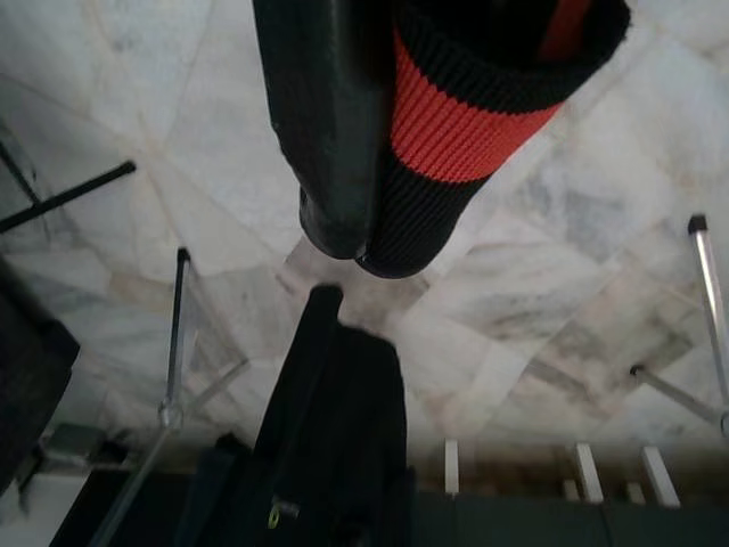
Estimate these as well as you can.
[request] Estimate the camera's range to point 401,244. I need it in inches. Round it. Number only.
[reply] 3
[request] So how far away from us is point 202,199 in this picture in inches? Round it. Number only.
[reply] 37
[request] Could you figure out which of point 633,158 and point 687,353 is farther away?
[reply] point 687,353
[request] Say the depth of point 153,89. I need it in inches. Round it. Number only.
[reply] 32
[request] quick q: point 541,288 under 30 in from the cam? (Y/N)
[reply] N
